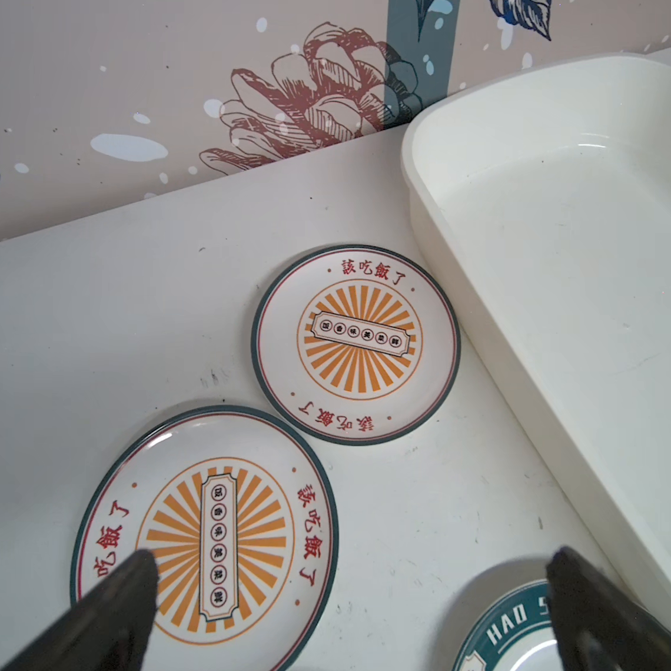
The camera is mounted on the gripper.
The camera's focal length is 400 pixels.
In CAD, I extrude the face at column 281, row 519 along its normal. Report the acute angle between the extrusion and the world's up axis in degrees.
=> 3
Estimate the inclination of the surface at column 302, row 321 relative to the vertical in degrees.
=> 83
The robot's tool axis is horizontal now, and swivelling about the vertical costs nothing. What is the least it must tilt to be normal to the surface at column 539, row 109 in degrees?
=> 16
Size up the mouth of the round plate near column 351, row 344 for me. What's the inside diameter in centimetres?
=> 17
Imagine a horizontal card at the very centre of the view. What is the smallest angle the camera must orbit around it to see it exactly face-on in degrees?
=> 27
